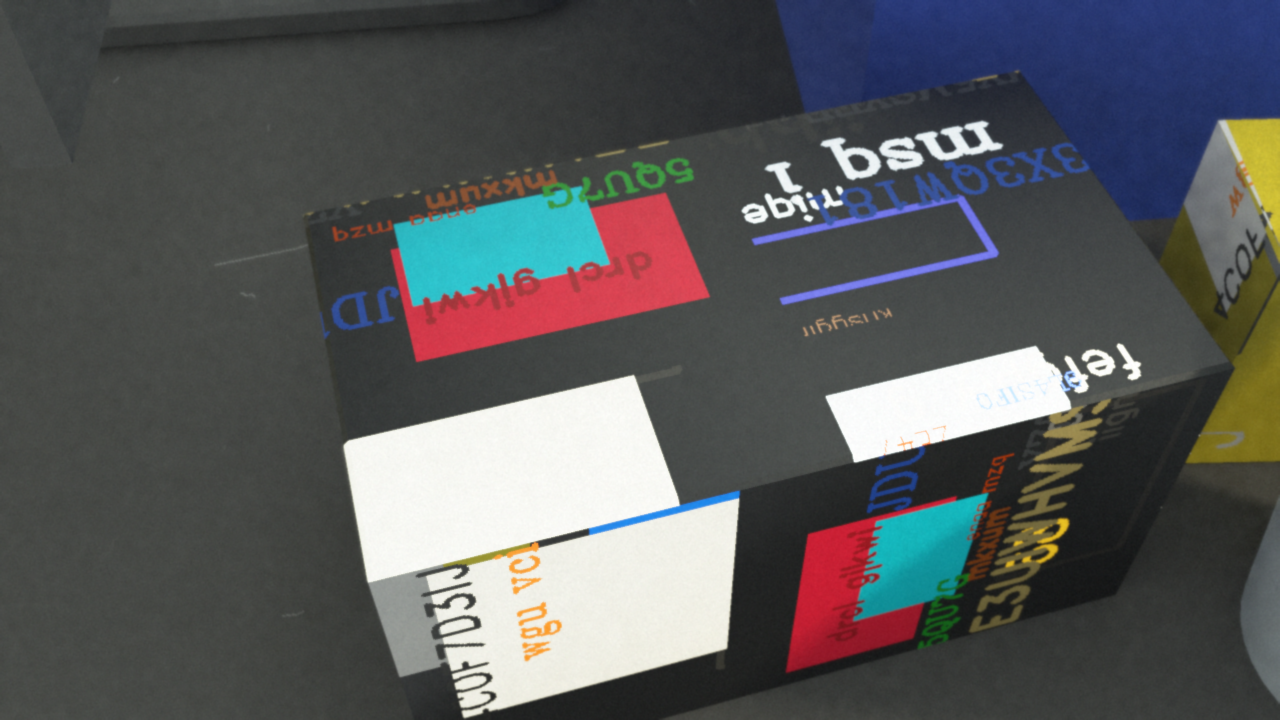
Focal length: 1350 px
What distance separates the box at pixel column 751, row 403 from the camera?
(A) 27.3 cm
(B) 19.2 cm
B
what is distance of the spot at column 212, row 631 to the camera
(A) 8.6 cm
(B) 14.6 cm
(C) 24.6 cm
C
how far away is the spot at column 657, row 574 from the camera in this shot
(A) 19.5 cm
(B) 42.3 cm
A
Need the farther of the spot at column 1242, row 327 and the spot at column 201, row 116 from the camera.
(A) the spot at column 1242, row 327
(B) the spot at column 201, row 116
B
Tell me the distance from the camera to the spot at column 651, row 283.
(A) 35.4 cm
(B) 20.6 cm
B
Tell me how far into the scene the spot at column 1274, row 675 sits, measured from the camera.
(A) 11.6 cm
(B) 46.5 cm
(C) 23.2 cm
C
